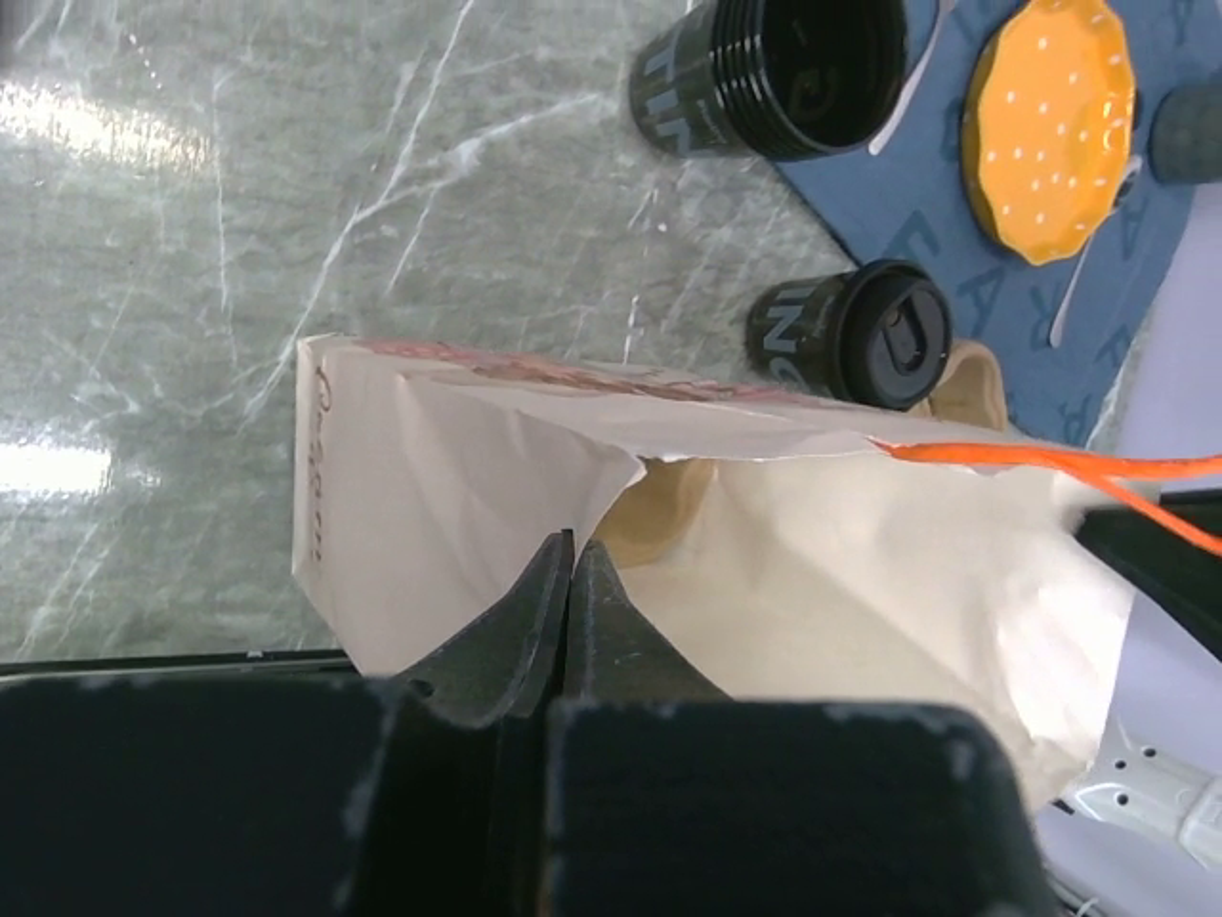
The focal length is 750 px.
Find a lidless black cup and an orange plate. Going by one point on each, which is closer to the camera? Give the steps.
Lidless black cup: pixel (760, 56), depth ≈ 30.1 cm
Orange plate: pixel (1054, 86), depth ≈ 56.7 cm
Depths: 30.1 < 56.7
Closer: lidless black cup
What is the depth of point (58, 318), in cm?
30.5
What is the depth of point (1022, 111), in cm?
55.5
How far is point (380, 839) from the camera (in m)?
0.035
